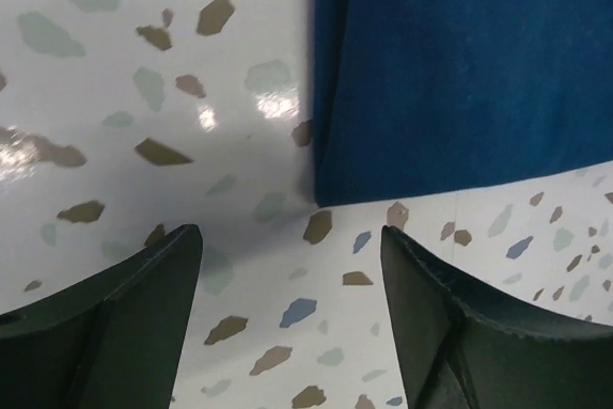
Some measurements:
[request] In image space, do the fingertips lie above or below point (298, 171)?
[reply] below
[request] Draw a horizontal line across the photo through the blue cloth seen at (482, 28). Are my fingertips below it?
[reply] yes
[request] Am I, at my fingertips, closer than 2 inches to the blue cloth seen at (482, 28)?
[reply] no
